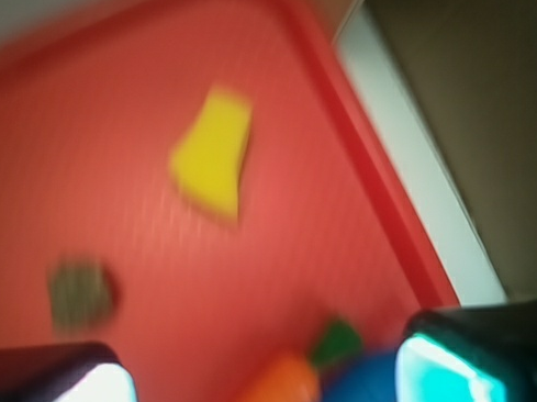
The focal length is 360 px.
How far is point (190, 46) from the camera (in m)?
0.214
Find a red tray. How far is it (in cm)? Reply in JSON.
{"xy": [60, 125], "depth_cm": 20.6}
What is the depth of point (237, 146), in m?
0.210
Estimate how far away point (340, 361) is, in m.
0.203
